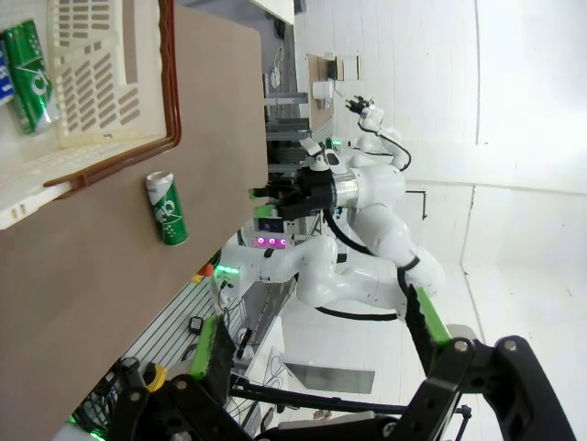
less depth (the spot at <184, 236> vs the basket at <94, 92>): The basket at <94, 92>.
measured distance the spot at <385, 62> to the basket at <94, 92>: 4.471 m.
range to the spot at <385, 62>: 3.994 m.
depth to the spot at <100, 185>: 0.440 m.
